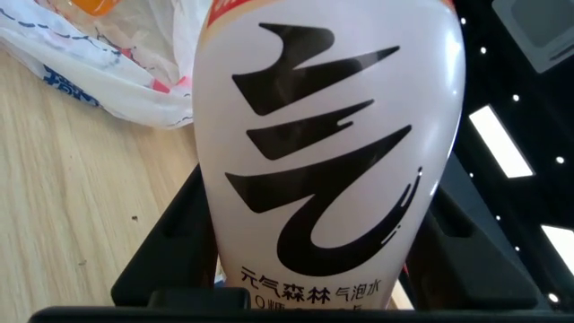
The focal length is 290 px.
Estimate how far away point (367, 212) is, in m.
0.069
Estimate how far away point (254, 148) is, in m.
0.065
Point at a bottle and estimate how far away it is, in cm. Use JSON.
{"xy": [329, 76], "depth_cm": 5.8}
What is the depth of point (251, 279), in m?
0.082
